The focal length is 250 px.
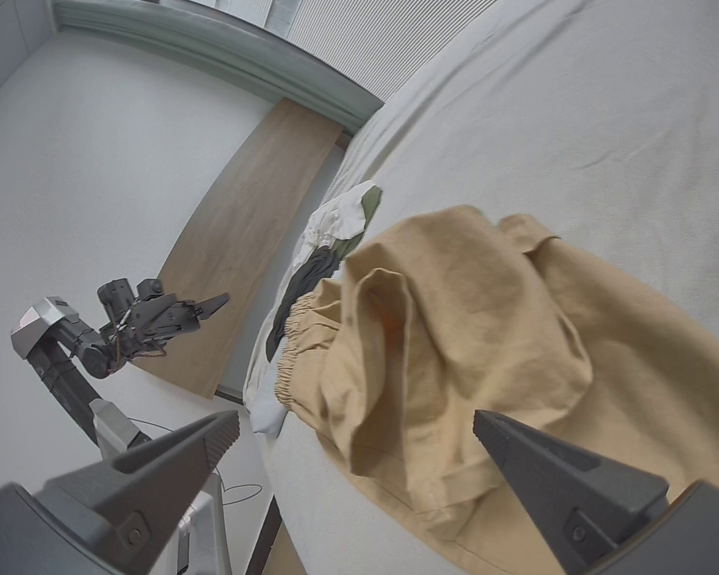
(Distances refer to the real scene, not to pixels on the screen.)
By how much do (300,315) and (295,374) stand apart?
0.234ft

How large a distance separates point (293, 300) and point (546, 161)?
1.679ft

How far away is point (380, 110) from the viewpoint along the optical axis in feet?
3.482

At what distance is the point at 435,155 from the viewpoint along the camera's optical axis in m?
0.361

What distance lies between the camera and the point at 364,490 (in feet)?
0.611

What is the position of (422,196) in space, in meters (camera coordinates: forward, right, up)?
(0.346, 0.091, 0.132)

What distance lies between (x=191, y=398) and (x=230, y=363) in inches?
9.47

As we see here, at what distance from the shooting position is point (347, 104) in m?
1.117

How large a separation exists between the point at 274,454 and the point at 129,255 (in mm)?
992

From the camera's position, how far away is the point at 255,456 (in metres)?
0.926

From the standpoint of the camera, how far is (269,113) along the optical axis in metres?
1.107

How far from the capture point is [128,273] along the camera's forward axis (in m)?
0.786

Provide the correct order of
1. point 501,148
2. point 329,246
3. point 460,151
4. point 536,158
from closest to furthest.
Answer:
point 536,158 < point 501,148 < point 460,151 < point 329,246

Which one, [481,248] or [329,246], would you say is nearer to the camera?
[481,248]

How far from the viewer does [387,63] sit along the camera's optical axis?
0.939 m

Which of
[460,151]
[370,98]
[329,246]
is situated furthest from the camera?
[370,98]

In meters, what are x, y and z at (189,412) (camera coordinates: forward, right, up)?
(0.839, -0.701, -0.517)

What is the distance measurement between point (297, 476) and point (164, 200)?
1.171m

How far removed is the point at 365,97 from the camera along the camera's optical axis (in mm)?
1083

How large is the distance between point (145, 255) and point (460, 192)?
1.147 m

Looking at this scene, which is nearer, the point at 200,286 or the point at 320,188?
the point at 200,286

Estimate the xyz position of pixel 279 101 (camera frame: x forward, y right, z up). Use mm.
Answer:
(1139, -432, 1018)
